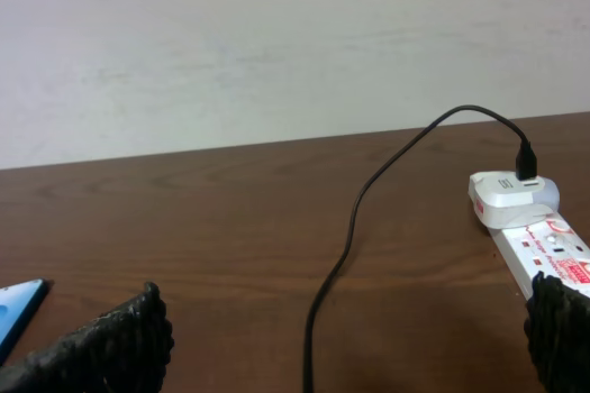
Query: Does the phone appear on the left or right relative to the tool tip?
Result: left
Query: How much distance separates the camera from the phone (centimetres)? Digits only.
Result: 35
